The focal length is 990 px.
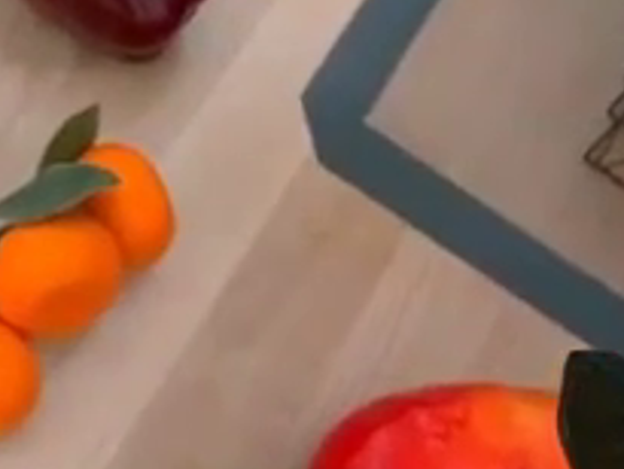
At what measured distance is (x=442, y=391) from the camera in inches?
12.99

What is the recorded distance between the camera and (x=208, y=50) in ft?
1.282

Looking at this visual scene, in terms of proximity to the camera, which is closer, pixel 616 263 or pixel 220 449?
pixel 220 449

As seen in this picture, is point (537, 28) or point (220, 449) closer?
point (220, 449)

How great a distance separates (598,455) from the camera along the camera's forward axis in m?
0.106

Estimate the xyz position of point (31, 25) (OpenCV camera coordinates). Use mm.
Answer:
(-108, -81, 368)

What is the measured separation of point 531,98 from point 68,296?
22.6 centimetres

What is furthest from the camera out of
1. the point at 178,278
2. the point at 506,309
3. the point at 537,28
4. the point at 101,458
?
the point at 537,28

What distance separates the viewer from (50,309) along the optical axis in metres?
0.296

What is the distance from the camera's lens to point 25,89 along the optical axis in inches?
14.16

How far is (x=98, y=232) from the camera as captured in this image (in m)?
0.301

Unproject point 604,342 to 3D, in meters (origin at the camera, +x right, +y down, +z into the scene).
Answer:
(0.109, 0.042, 0.409)

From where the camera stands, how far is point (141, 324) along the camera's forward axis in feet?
1.140

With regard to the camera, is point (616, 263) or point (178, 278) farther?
point (616, 263)

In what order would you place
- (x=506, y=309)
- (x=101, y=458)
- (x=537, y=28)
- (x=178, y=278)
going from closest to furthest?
(x=101, y=458) → (x=178, y=278) → (x=506, y=309) → (x=537, y=28)

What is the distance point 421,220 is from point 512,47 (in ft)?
0.309

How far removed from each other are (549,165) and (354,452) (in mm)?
166

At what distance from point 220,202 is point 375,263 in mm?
64

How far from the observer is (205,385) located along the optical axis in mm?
349

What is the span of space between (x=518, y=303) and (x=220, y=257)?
119 mm

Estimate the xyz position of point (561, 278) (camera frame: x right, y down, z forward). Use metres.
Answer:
(0.094, 0.017, 0.411)

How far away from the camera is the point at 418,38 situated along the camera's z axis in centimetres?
42.5
